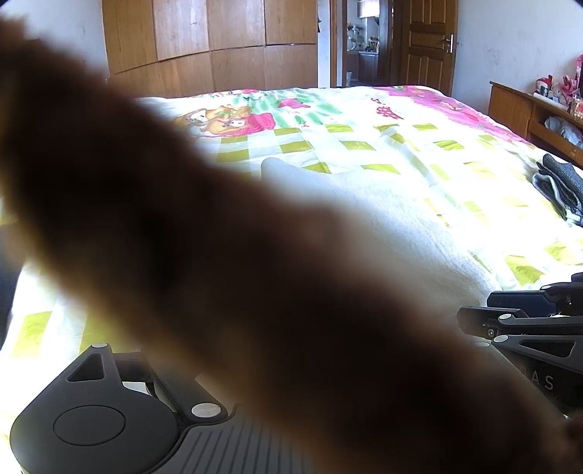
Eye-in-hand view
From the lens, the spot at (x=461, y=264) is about 225 mm away.
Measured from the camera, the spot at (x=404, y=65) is 2489 mm away.
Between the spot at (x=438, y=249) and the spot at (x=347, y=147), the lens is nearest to the spot at (x=438, y=249).
